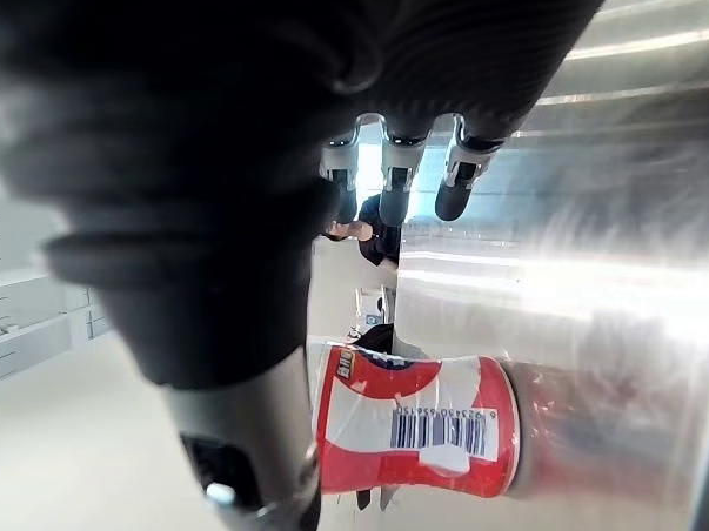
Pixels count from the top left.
Camera distance of the gum tub at <420, 423> (centimeters)?
about 17.7 cm
From the camera, how far is the point at <307, 519> (centimeters)?
about 7.7 cm
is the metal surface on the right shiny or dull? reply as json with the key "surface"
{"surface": "shiny"}
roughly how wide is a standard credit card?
about 8.6 cm
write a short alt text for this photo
a robot hand's black fingers beside a red and white container on a reflective metal surface, with a person in the background.
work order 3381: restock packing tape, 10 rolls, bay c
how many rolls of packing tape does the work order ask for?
it asks for 10 rolls of packing tape.
how far is it the point at <452, 194> to the point at <529, 350>
[centimeters]
about 9.1 cm
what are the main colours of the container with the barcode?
red and white
Please estimate how far the point at <474, 41> lies from the gum tub at <420, 423>. [centimeters]
about 16.2 cm
